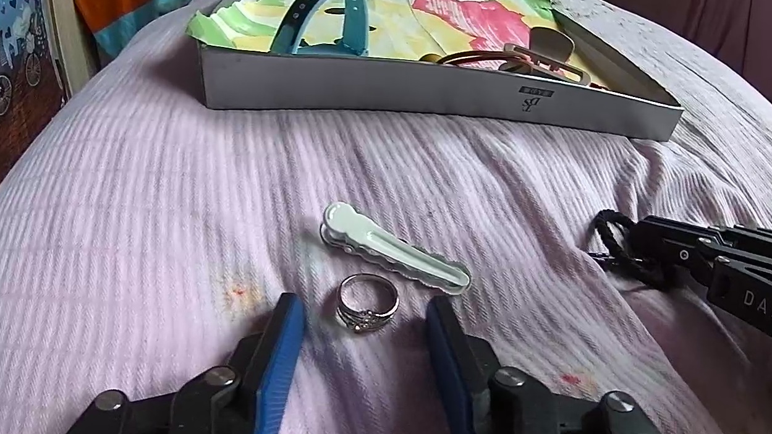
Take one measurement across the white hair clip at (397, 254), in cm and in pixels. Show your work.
Actual span ≈ 5.5 cm
Endpoints: (323, 217), (467, 289)
Span in pixels = sqrt((467 - 323)^2 + (289 - 217)^2) = 161 px
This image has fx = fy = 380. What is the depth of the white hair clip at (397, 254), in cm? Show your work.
Distance from the camera = focal length * actual span / span in pixels = 380 * 5.5 / 161 = 13.0 cm
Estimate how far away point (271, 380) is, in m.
0.074
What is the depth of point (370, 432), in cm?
8.0
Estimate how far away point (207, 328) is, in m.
0.093
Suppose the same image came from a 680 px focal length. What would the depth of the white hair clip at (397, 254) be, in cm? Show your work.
Distance from the camera = focal length * actual span / span in pixels = 680 * 5.5 / 161 = 23.2 cm
